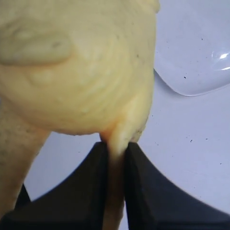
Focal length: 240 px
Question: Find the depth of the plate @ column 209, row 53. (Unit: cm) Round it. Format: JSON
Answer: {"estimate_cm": 36}

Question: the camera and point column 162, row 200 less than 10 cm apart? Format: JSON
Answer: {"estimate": true}

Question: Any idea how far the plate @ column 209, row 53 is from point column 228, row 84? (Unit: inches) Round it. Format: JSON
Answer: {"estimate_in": 2}

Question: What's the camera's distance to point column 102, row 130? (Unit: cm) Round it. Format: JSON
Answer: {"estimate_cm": 11}

